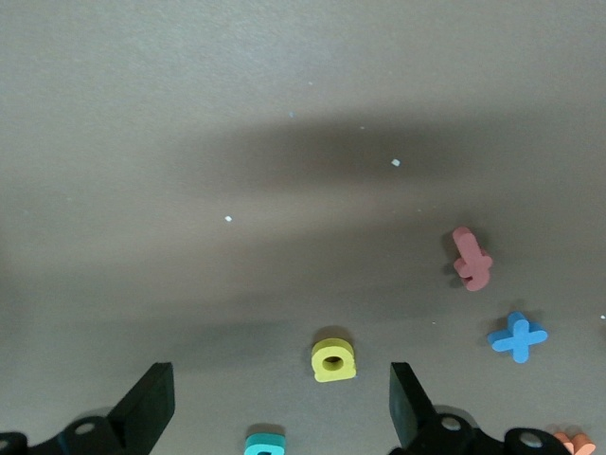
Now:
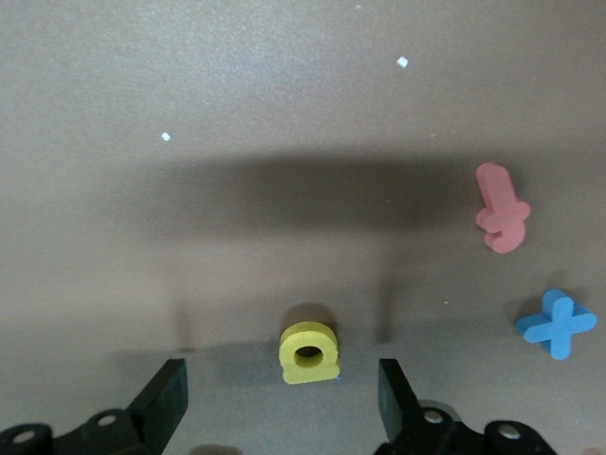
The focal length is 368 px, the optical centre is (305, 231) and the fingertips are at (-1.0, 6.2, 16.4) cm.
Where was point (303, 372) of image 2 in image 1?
[329, 374]
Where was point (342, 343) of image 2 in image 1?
[357, 352]
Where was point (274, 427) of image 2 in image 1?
[308, 410]
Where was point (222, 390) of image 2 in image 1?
[270, 385]
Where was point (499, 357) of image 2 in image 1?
[475, 361]
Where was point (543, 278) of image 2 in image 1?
[507, 304]
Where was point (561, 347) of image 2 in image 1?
[520, 354]
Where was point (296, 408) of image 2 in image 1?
[325, 397]
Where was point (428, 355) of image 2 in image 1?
[422, 359]
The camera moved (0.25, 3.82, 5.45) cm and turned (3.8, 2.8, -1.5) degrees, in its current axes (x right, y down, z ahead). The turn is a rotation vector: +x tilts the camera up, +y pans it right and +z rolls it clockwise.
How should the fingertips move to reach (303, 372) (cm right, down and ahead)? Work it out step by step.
Same point in image 1: (329, 374)
Lens distortion: small
Corrected for the turn = (329, 374) rotated by (-3.8, -2.8, 1.5) degrees = (307, 403)
Shift in y = 403 - 372 = 31 px
Pixels from centre = 403 - 231 = 172 px
Depth = (focal length × move down - pixels from centre × move ahead) / shift = (368 × 3.82 - 172 × 5.45) / 31 = (1405.76 - 937.4) / 31 = 468.36 / 31 = 15.1 cm
Right of the camera = (x - centre x) × depth / focal length = (303 - 305) × 15.1 / 368 = -0.1 cm
Down from the camera = (y - centre y) × depth / focal length = (372 - 231) × 15.1 / 368 = 5.8 cm
From the fingertips = (right, down, depth) - fingertips = (-0.1, 5.8, 15.1) - (-1.0, 6.2, 16.4) = (0.9, -0.4, -1.3) cm
Would the fingertips close on that exact spot? yes
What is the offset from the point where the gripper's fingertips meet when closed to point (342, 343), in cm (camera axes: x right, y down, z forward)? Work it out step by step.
Same point in image 1: (357, 352)
Lens distortion: small
Corrected for the turn = (357, 352) rotated by (-3.8, -2.8, 1.5) degrees = (336, 380)
Shift in y = 380 - 343 = 37 px
Pixels from centre = 380 - 231 = 149 px
Depth = (focal length × move down - pixels from centre × move ahead) / shift = (368 × 3.82 - 149 × 5.45) / 37 = (1405.76 - 812.05) / 37 = 593.71 / 37 = 16.0 cm
Right of the camera = (x - centre x) × depth / focal length = (342 - 305) × 16.0 / 368 = 1.6 cm
Down from the camera = (y - centre y) × depth / focal length = (343 - 231) × 16.0 / 368 = 4.9 cm
From the fingertips = (right, down, depth) - fingertips = (1.6, 4.9, 16.0) - (-1.0, 6.2, 16.4) = (2.6, -1.3, -0.4) cm
Would the fingertips close on that exact spot? maybe
